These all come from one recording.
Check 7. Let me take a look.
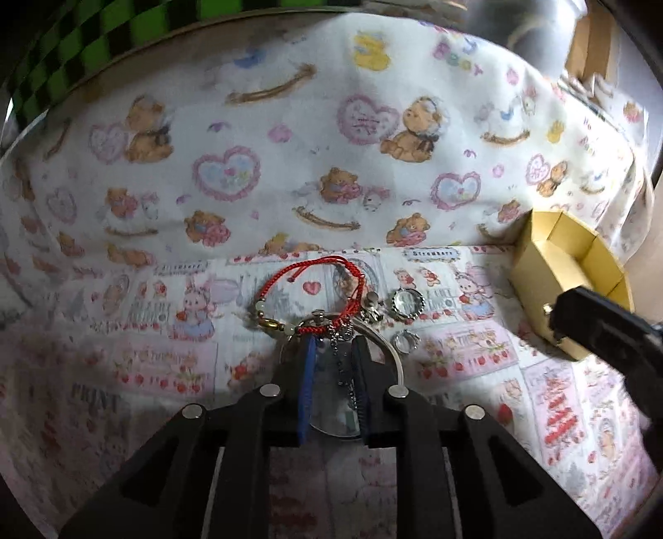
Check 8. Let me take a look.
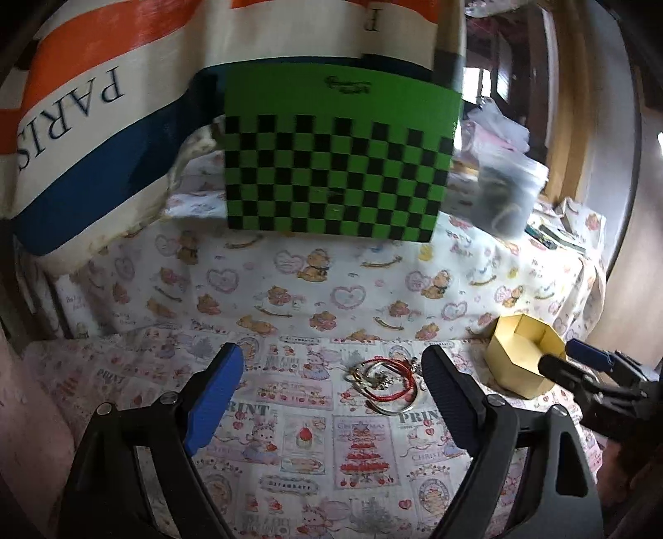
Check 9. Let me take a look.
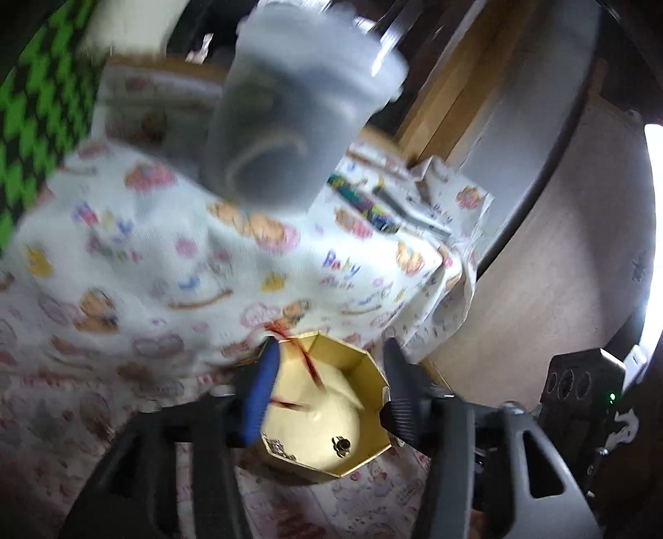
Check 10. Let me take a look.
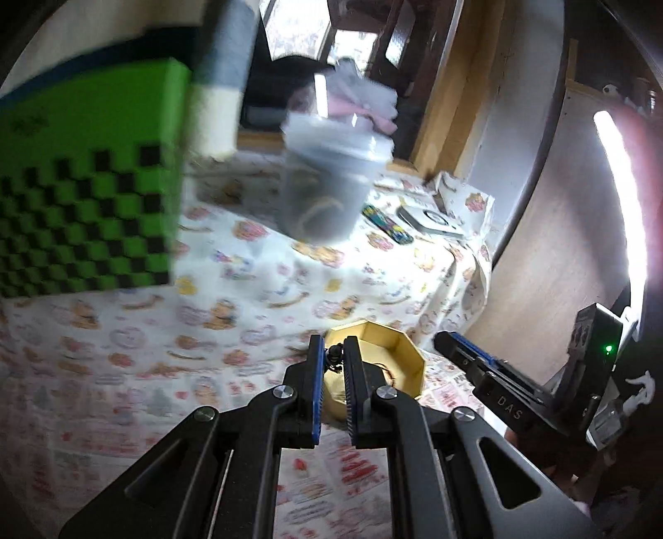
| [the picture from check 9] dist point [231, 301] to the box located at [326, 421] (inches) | 5 |
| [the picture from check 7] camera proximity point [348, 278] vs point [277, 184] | point [277, 184] |
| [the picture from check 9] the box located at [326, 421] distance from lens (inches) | 8 |
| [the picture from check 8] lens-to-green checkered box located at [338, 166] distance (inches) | 7 |
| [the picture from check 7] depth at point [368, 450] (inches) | 4 |
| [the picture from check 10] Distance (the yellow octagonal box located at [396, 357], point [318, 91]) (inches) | 15 |
